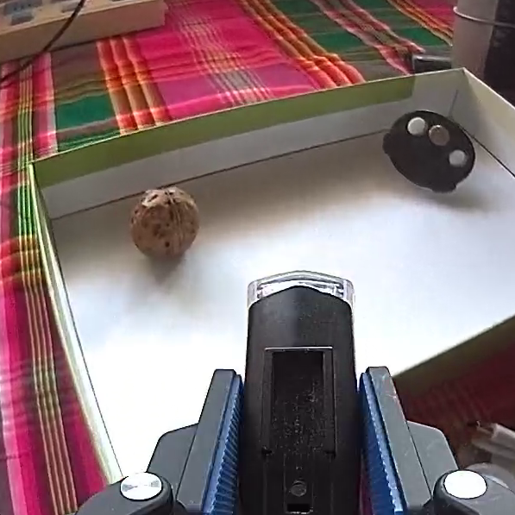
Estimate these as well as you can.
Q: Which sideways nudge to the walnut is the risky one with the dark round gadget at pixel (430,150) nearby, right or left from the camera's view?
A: right
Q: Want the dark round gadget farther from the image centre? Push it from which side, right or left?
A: left
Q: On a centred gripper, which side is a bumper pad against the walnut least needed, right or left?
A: right
